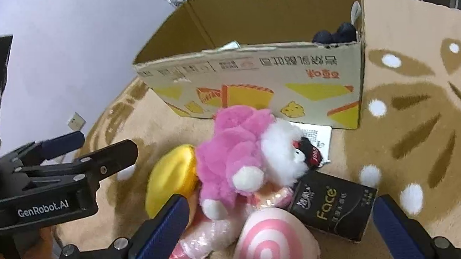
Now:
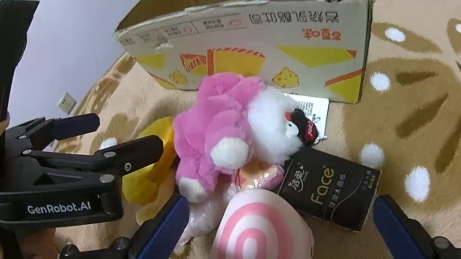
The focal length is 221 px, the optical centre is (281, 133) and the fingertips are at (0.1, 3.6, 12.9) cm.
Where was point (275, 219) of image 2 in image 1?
[286, 232]
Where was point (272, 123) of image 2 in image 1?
[282, 151]
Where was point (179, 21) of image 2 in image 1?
[197, 60]
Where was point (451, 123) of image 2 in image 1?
[444, 141]
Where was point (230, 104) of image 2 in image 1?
[246, 136]
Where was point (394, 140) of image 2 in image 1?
[390, 161]
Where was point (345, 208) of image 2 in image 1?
[347, 222]
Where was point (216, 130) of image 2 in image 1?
[237, 160]
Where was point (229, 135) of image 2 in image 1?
[247, 164]
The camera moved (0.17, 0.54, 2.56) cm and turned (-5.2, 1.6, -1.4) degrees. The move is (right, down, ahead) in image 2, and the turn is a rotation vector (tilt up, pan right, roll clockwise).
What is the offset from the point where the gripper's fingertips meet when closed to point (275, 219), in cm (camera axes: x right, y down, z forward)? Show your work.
Same point in image 1: (286, 232)
Lens distortion: too large to triangulate
Depth by eye ≈ 11.3 cm
Right of the camera ≈ -0.4 cm
Down from the camera ≈ 4.7 cm
Offset = (right, down, depth) − fingertips = (-0.4, 4.7, 11.3) − (0.1, 3.6, 12.9) = (-0.5, 1.1, -1.6) cm
Between the fingers? yes
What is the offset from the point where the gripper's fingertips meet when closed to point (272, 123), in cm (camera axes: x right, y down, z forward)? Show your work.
Same point in image 1: (282, 151)
Lens distortion: small
With the camera's turn undone = (282, 151) rotated by (5.2, -1.6, 1.4) degrees = (276, 131)
Shift in y = 131 − 123 = 8 px, too small to triangulate
Depth by eye ≈ 14.6 cm
Right of the camera = (x − centre x) × depth ÷ focal length = (272 − 281) × 14.6 ÷ 221 = -0.6 cm
Down from the camera = (y − centre y) × depth ÷ focal length = (123 − 133) × 14.6 ÷ 221 = -0.7 cm
Offset = (right, down, depth) − fingertips = (-0.6, -0.7, 14.6) − (0.1, 3.6, 12.9) = (-0.7, -4.3, 1.7) cm
Between the fingers? no
